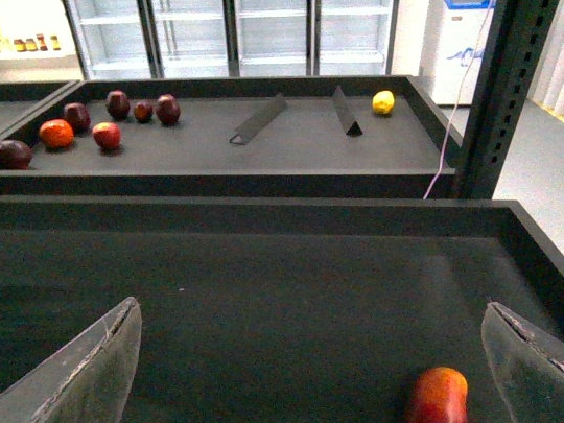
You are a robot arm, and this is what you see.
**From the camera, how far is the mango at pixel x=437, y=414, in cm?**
Close to 44.4 cm.

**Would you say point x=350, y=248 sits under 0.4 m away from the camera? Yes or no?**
no

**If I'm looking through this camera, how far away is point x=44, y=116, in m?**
Somewhere near 1.252 m.

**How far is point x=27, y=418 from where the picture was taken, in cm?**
The depth is 6.1 cm.

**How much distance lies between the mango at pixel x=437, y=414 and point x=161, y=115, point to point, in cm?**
That's roughly 114.9 cm.

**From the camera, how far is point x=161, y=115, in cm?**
Looks like 130.9 cm.

